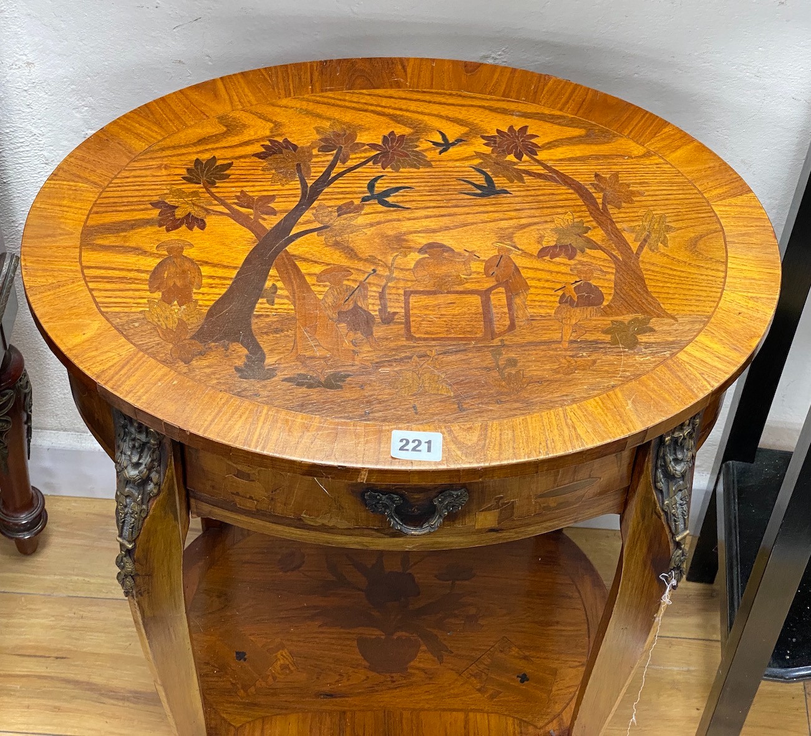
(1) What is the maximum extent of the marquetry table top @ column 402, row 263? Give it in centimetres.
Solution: 60.1cm
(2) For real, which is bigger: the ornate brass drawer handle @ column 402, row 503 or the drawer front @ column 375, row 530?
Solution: the drawer front
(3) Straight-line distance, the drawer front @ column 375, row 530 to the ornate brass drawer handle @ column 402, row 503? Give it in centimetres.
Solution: 3.7cm
